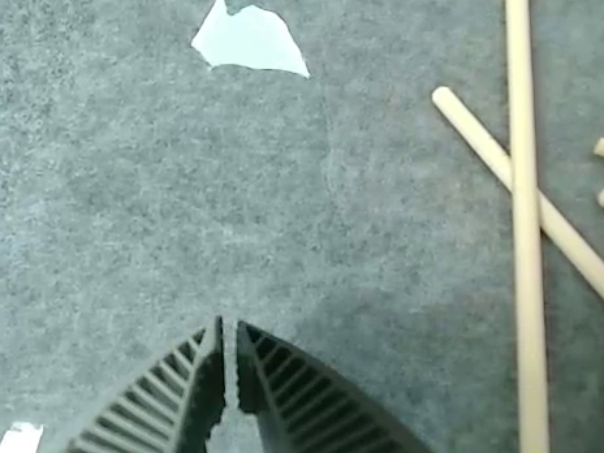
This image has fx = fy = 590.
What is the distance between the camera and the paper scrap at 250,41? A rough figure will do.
16 cm.
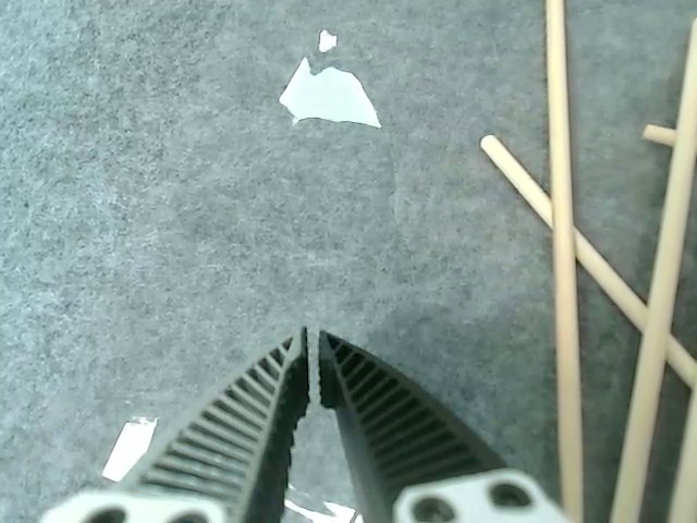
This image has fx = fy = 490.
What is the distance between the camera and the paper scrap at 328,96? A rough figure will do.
18 cm.
